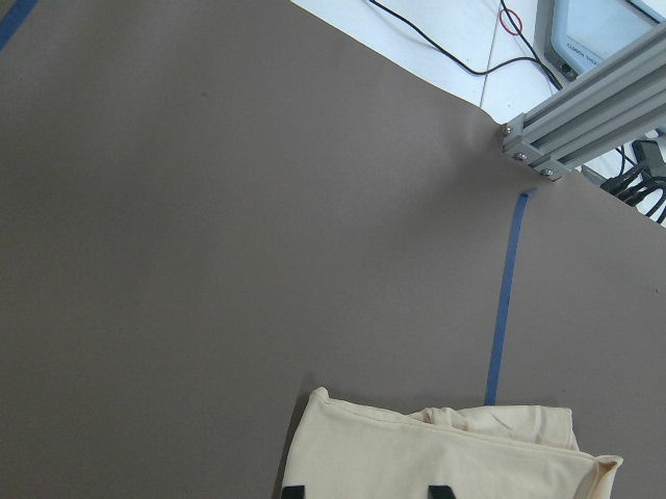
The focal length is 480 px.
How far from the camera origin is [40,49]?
29.9 centimetres

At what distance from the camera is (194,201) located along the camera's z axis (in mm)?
314

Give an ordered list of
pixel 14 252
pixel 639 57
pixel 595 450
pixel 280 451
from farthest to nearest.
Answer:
pixel 595 450 → pixel 639 57 → pixel 280 451 → pixel 14 252

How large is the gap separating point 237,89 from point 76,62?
10.3cm

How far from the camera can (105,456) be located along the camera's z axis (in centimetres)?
25.6

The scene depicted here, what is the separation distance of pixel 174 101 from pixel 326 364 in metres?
0.20

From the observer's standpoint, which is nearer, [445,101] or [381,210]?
[381,210]

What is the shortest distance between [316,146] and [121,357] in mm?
198

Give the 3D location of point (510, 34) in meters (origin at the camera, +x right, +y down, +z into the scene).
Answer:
(0.244, -0.301, 0.667)

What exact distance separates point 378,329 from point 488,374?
0.10 metres

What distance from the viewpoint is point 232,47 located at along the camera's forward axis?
35.6cm

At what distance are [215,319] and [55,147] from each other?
0.14 m

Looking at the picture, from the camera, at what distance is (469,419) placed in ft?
1.16

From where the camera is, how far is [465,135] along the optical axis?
1.407 feet

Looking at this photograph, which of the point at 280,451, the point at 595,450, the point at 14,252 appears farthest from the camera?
the point at 595,450

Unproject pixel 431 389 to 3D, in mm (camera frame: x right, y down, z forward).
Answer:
(70, 99, 348)

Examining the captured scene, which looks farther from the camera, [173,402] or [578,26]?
[578,26]

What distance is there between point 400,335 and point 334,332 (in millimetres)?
52

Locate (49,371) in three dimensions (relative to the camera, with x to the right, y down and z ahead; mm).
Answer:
(-151, 63, 257)

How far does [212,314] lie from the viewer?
11.78 inches

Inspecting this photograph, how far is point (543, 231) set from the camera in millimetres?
439

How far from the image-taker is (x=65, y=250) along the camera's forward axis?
27.5cm

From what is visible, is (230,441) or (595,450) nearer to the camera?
(230,441)
